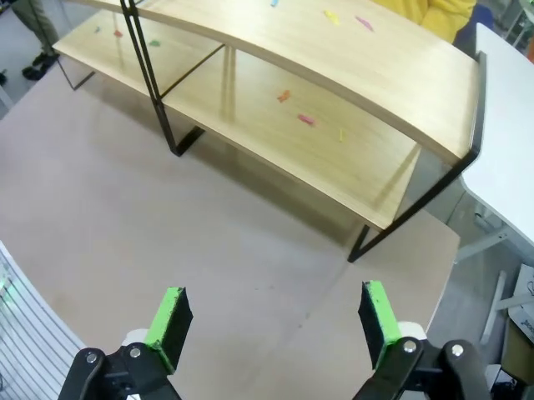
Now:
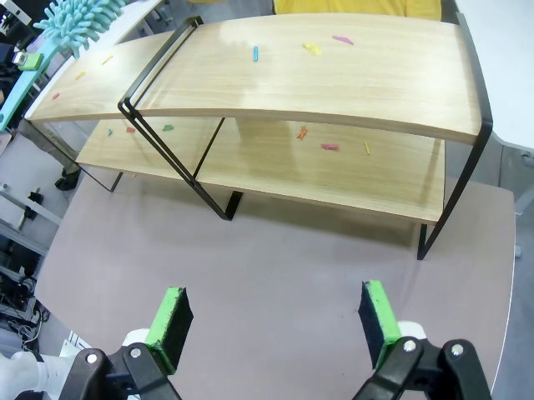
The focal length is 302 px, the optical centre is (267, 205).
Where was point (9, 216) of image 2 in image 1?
out of view
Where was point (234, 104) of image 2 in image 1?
[236, 34]
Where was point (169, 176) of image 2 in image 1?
[138, 89]
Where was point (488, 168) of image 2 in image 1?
[438, 209]
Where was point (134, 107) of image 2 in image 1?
[136, 4]
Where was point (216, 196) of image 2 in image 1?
[174, 126]
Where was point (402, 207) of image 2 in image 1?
[354, 203]
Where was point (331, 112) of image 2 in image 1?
[330, 77]
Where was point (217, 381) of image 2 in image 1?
[112, 313]
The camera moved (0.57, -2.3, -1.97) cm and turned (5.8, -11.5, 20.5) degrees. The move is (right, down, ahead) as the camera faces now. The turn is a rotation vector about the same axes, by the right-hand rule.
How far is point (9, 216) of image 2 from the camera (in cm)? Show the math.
Same point in image 1: out of view, so can't triangulate
Depth ≈ 220.8 cm
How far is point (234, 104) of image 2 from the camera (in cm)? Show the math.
Same point in image 1: (236, 34)
Lens distortion: too large to triangulate
Depth ≈ 30.7 cm
